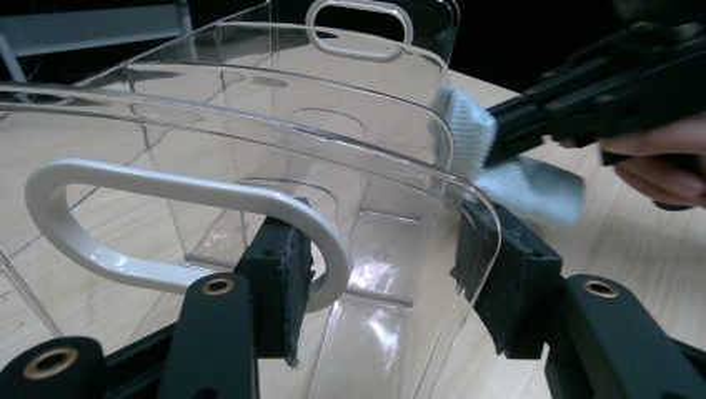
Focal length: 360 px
* **the cloth at (475,142) distance from the white-rimmed handle cutout at (165,225) (cm):** 21.2
* **Distance (the spot at (92,42), the spot at (393,333)) (cm):** 202.9
* **camera-to-cloth at (475,142) distance (cm):** 19.1
